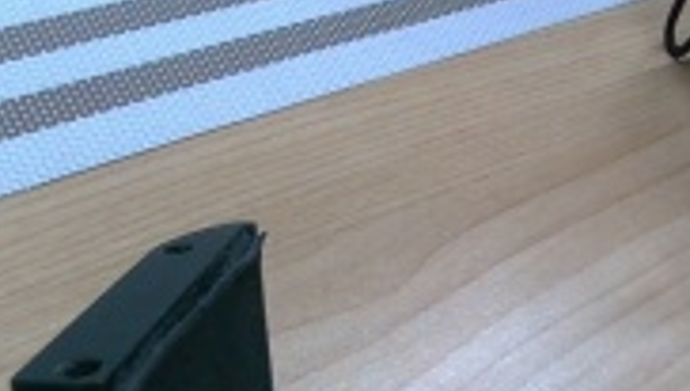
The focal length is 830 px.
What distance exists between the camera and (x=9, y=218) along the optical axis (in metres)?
0.18

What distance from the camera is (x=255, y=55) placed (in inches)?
8.58

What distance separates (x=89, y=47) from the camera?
21.6 cm

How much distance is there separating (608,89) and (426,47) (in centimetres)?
5.0

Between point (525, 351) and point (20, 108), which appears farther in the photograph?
point (20, 108)

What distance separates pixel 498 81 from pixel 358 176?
1.98 inches

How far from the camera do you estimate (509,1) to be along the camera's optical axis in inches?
9.38

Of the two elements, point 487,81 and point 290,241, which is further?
point 487,81

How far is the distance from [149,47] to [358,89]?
0.05 m

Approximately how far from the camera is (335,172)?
19.6cm

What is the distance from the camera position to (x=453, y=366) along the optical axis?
167mm

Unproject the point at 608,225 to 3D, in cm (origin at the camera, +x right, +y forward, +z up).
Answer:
(6.3, 19.1, -0.7)

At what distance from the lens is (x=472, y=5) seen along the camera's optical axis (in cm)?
23.6

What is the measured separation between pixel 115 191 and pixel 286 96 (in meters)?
0.05

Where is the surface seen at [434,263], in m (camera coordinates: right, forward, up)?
(0.020, 0.182, -0.015)

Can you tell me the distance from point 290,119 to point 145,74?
1.40 inches

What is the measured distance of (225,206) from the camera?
189 millimetres

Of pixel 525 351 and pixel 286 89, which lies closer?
pixel 525 351

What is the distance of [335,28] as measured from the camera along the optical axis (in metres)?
0.23

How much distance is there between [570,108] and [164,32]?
0.340ft

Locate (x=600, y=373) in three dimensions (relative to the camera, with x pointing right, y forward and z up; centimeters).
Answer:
(5.4, 16.6, -3.8)
